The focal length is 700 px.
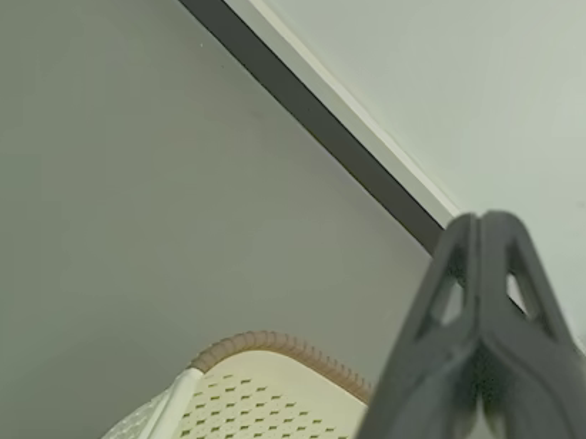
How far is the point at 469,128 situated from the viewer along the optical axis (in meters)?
0.66

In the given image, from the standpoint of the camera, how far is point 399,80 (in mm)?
653

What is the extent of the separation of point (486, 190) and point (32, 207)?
16.29 inches

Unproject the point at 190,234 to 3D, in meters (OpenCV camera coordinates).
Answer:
(-0.079, 0.012, 0.595)

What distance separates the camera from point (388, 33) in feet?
2.04

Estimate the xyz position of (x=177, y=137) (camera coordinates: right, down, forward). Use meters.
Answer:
(-0.094, -0.069, 0.619)

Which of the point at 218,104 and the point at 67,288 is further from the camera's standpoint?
the point at 218,104

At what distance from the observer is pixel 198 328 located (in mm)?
570

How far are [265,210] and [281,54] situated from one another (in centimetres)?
15.1

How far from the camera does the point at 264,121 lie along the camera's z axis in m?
0.69

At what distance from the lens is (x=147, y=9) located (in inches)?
25.49

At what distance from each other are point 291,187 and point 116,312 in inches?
8.34

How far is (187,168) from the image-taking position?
615mm

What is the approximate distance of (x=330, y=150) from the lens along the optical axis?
0.73m

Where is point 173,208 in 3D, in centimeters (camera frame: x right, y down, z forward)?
(-9.2, -0.9, 59.3)

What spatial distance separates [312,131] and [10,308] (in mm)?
334

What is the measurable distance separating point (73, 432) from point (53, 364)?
0.04 m

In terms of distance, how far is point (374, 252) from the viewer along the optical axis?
28.45 inches

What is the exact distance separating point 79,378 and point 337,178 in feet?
1.05
